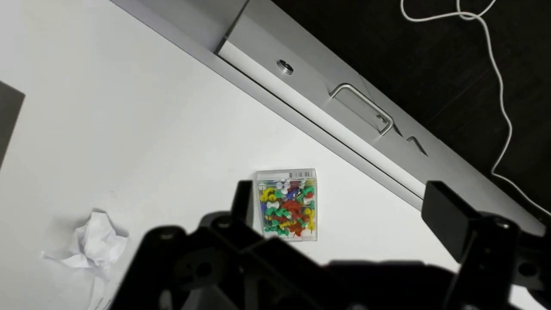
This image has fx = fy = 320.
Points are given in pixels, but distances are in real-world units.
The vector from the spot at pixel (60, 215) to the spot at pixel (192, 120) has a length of 9.1 in.
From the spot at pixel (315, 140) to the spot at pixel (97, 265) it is 12.1 in.
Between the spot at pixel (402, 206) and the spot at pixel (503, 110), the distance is 44.9 in.
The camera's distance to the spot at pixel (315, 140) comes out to 13.3 in.
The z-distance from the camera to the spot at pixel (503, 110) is 48.7 in.
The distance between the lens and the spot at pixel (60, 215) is 15.8 in.
